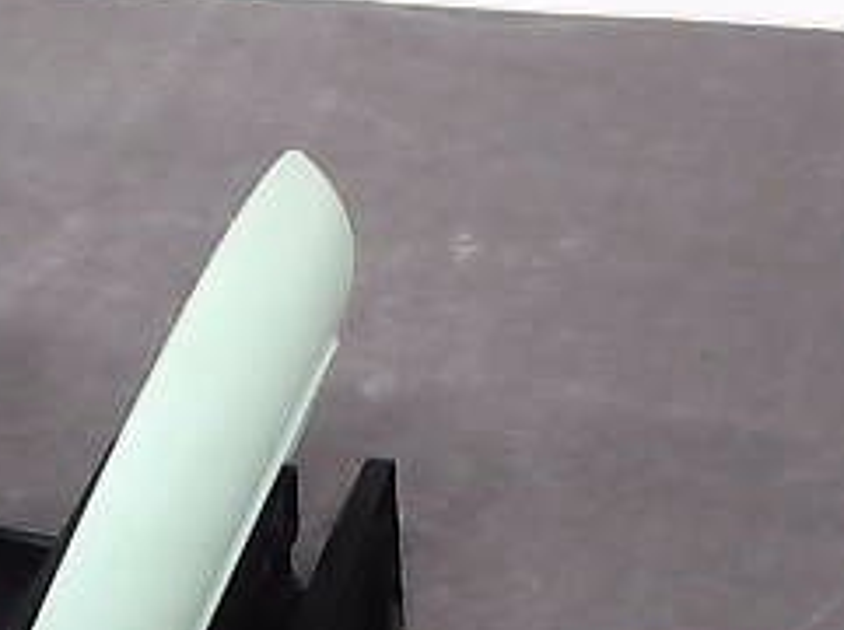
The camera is 15 inches above the table.
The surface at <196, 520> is 6 inches above the table.
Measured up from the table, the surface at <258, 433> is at 6 inches.
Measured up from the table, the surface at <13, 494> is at 0 inches.
